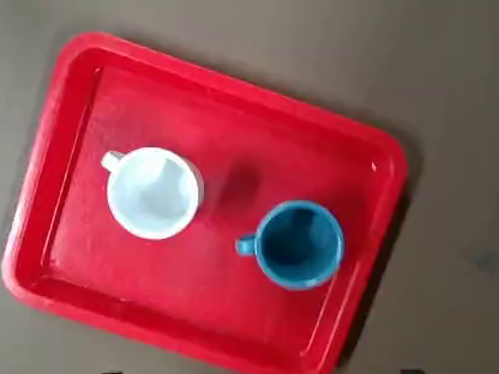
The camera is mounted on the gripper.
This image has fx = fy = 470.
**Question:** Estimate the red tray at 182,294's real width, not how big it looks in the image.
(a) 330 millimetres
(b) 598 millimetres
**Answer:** (a) 330 millimetres

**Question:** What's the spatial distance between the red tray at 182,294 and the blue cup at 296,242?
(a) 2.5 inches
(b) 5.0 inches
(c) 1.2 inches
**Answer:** (b) 5.0 inches

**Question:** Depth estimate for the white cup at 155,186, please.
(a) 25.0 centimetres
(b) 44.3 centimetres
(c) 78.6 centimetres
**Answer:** (b) 44.3 centimetres

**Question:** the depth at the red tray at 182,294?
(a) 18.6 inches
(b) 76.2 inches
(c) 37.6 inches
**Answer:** (a) 18.6 inches

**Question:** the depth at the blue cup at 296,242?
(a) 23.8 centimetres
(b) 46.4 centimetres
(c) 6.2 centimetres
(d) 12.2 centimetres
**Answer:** (b) 46.4 centimetres

